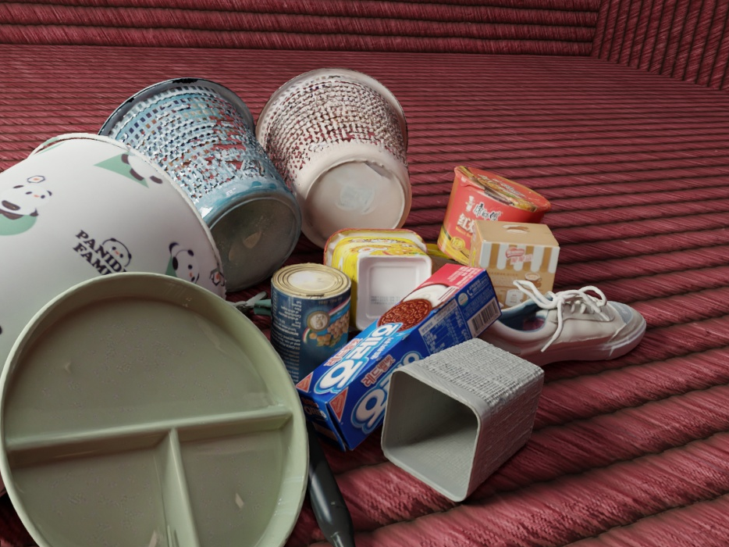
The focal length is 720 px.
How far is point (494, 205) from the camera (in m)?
0.909
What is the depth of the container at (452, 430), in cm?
60.7
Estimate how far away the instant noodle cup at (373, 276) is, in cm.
75.1
